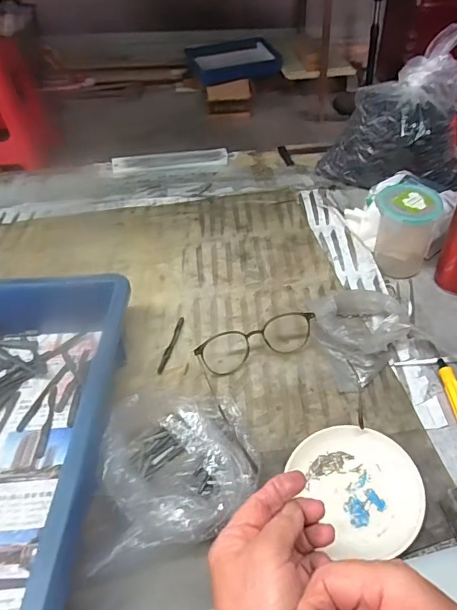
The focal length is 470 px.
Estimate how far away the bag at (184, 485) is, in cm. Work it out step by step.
Edge pixels: (135, 394), (134, 553)
Actual size: about 13.9 cm
Size in the image = sqrt((135 - 134)^2 + (553 - 394)^2) = 159 px
Depth = focal length * actual size / size in the image = 470 * 13.9 / 159 = 41.1 cm
